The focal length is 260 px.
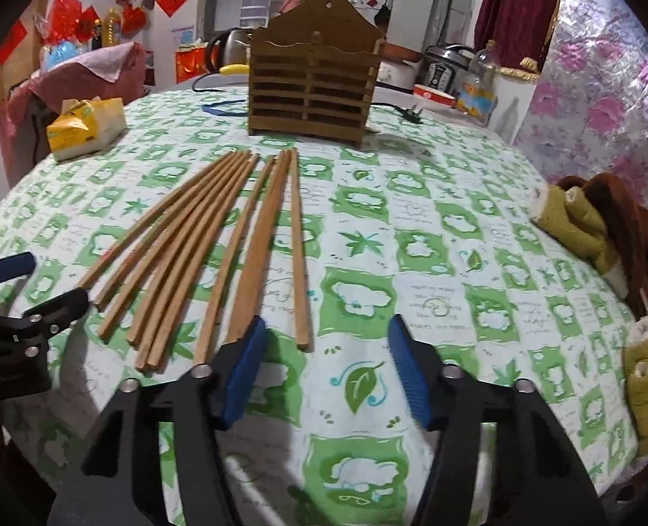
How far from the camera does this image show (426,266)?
0.543 ft

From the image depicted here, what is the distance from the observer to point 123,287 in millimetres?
123

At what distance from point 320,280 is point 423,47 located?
7.757ft

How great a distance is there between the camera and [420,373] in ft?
0.25

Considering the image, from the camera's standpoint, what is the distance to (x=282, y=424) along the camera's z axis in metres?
0.09

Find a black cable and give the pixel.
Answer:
[395,109]

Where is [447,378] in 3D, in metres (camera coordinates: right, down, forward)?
(0.039, 0.037, 0.071)

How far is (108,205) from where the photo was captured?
169 millimetres

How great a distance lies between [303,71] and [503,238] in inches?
10.53

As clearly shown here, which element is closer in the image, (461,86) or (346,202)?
(346,202)

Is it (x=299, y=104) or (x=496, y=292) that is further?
(x=299, y=104)

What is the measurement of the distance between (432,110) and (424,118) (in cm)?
21.3

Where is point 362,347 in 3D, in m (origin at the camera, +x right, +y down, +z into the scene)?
(0.019, 0.042, 0.123)

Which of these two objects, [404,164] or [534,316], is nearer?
[534,316]

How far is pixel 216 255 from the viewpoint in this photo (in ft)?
0.50

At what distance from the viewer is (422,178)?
0.821 ft

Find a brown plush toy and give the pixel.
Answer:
(598, 238)

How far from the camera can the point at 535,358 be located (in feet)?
0.40

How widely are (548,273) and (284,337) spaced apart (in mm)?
240
